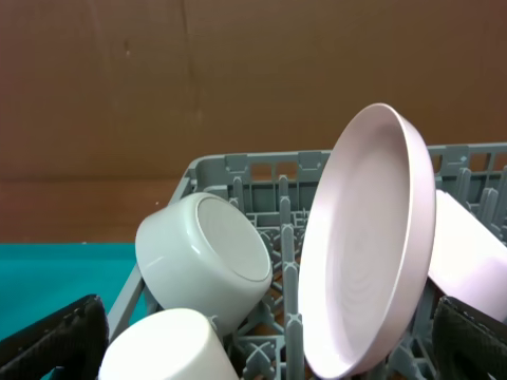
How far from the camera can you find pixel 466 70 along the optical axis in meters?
0.520

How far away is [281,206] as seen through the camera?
439mm

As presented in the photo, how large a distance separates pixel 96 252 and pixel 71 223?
0.418 feet

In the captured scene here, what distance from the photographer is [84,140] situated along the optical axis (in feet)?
2.076

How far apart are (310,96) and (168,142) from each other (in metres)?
0.261

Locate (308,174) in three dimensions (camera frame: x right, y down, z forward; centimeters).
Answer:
(7.2, -2.0, 44.1)

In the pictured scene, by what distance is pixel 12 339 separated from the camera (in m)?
0.070

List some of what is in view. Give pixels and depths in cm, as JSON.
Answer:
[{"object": "bowl", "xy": [207, 253], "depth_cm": 23.1}]

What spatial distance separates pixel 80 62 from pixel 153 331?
532 mm

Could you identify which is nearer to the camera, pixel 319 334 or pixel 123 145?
pixel 319 334

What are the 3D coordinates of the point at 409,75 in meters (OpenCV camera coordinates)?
(0.248, -0.182, 0.530)

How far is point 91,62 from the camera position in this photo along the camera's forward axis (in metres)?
0.567

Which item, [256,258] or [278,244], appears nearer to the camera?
[256,258]

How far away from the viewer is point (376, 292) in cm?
22.1

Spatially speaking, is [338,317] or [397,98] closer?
[338,317]

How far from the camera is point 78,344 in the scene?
3.30 inches

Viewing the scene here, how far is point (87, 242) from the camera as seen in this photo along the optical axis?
473 millimetres

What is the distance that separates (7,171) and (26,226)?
0.228 metres
